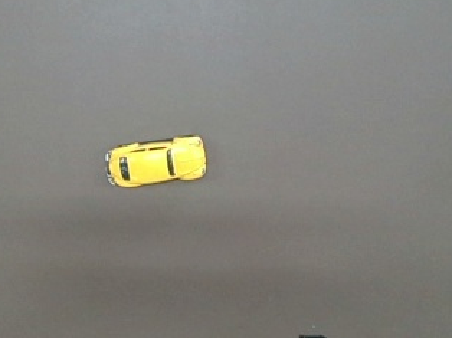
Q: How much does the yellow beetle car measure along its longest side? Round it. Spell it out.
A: Eleven centimetres
